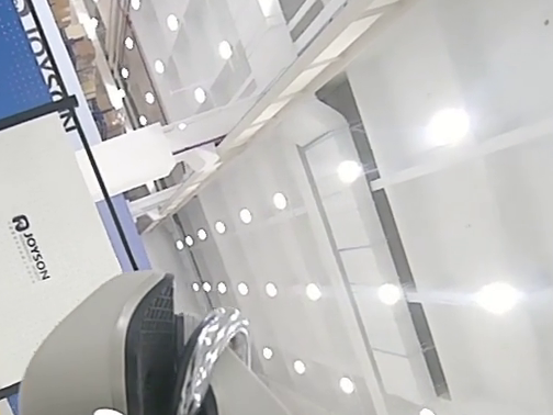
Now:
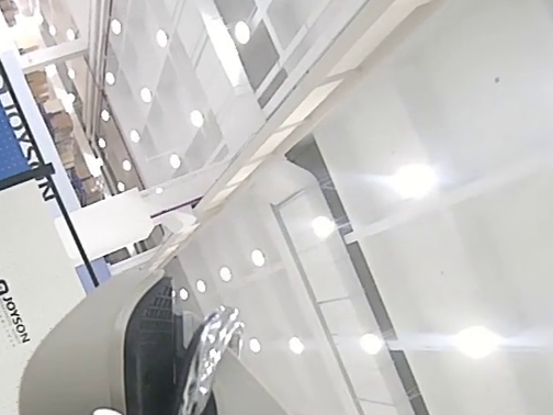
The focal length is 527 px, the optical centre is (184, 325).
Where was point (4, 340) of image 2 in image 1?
[24, 276]
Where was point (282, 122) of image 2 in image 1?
[314, 58]
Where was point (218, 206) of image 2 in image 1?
[242, 145]
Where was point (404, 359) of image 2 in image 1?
[421, 312]
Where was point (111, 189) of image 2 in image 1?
[133, 122]
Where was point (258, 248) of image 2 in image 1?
[280, 191]
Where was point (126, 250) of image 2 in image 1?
[146, 187]
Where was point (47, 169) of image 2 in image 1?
[70, 101]
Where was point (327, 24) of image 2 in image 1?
out of view
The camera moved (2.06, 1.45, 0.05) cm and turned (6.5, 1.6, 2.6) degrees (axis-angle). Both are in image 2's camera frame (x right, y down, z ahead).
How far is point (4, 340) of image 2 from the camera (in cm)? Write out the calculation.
In image 1: (24, 276)
Lens distortion: small
Corrected for the turn = (24, 276) rotated by (-6.5, -1.6, -2.6) degrees = (8, 343)
Disparity in x = 8 - 4 = 4 px, too small to triangulate
Depth: about 301.2 cm
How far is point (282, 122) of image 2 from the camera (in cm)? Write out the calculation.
In image 1: (314, 58)
Lens distortion: small
Corrected for the turn = (314, 58) rotated by (-6.5, -1.6, -2.6) degrees = (282, 126)
Disparity in y = 126 - 122 = 4 px, too small to triangulate
Depth: about 781.4 cm
